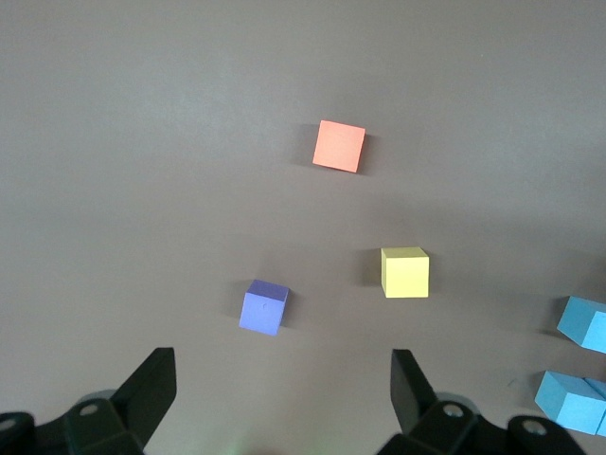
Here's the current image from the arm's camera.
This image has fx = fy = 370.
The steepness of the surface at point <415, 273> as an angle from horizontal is 0 deg.
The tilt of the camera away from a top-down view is 12 deg.
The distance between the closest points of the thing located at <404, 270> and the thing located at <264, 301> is 14.6 centimeters.
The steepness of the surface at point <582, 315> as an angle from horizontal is 90 deg.
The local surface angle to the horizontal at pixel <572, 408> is 0 deg.
